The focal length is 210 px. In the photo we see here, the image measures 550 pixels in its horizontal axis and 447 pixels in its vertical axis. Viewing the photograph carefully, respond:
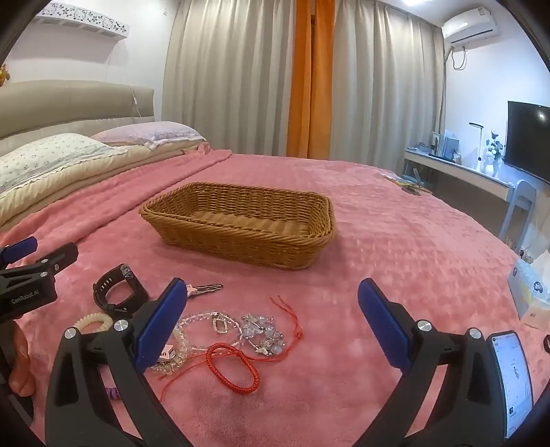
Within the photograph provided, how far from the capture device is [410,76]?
153.0cm

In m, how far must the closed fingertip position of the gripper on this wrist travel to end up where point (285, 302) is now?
0.10

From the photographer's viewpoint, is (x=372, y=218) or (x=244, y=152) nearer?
(x=372, y=218)

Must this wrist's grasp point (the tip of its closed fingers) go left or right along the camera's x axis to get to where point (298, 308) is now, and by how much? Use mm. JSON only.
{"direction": "right", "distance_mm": 24}

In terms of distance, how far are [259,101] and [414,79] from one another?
1756mm

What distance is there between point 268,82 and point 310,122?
580 mm

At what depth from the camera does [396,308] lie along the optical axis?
74 mm

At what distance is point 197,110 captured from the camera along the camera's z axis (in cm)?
188.2

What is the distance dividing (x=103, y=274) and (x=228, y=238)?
0.19 m

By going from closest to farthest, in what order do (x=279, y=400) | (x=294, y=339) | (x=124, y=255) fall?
(x=279, y=400) → (x=294, y=339) → (x=124, y=255)

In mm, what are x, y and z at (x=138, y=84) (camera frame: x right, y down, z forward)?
(-1250, -1273, 1327)

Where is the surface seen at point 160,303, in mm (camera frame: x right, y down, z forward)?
(-50, 35, 78)

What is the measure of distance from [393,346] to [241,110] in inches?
85.33

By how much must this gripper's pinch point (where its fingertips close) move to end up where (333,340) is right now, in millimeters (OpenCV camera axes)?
(55, 73, 41)

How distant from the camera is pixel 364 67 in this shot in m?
1.59

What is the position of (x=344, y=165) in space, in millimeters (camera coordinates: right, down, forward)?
(448, -367, 1257)

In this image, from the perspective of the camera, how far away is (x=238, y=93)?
1778 millimetres

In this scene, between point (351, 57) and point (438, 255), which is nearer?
point (438, 255)

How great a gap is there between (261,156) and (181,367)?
132.6 centimetres

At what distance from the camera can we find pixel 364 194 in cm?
64.4

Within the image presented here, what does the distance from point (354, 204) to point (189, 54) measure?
2372 millimetres

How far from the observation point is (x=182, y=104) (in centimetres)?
185.7

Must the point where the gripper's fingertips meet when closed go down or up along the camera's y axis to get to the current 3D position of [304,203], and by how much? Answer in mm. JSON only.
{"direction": "up", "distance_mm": 75}

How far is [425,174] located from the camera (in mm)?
1911

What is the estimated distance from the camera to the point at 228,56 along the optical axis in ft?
5.31

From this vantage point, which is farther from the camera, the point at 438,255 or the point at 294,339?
the point at 438,255

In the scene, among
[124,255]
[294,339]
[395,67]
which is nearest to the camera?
[294,339]
